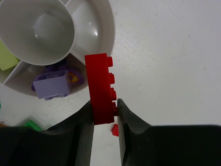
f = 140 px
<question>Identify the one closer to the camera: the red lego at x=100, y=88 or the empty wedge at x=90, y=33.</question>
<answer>That's the red lego.</answer>
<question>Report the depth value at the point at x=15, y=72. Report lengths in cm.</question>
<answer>That's 14.9 cm.</answer>
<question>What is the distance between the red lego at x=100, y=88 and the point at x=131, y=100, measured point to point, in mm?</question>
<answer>roughly 188 mm</answer>
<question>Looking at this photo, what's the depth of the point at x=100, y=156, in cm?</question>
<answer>32.8 cm from the camera.</answer>
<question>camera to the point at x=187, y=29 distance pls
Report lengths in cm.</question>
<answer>27.4 cm.</answer>
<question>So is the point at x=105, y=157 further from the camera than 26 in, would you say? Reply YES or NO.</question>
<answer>NO</answer>
